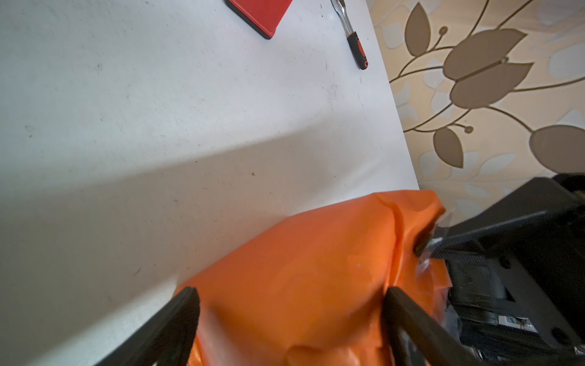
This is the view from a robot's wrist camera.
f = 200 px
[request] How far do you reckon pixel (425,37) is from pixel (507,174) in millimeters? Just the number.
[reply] 376
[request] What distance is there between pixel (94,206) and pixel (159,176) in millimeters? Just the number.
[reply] 39
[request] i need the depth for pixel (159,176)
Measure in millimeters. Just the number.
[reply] 151
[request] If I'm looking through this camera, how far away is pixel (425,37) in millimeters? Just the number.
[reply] 518
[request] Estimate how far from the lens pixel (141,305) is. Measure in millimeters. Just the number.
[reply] 134
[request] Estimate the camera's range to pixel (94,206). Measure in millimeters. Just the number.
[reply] 126
